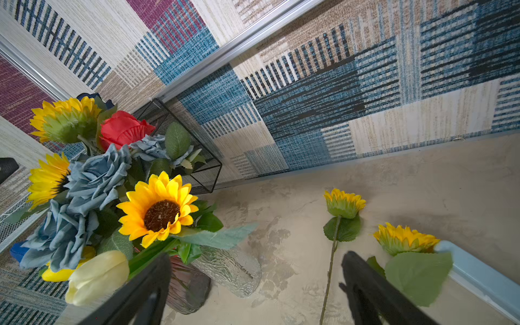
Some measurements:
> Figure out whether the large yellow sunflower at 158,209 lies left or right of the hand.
Left
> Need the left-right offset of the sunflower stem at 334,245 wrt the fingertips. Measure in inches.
Right 6.3 inches
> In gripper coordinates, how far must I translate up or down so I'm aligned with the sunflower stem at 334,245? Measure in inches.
Down 9.1 inches
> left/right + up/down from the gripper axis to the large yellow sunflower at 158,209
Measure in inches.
Left 4.4 inches and down 1.8 inches
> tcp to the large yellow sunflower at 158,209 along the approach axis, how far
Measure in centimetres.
9.5 centimetres
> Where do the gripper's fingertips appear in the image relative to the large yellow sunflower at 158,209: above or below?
Below
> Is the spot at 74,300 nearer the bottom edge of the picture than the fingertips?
Yes
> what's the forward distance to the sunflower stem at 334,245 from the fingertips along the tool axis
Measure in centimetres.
20.7 centimetres
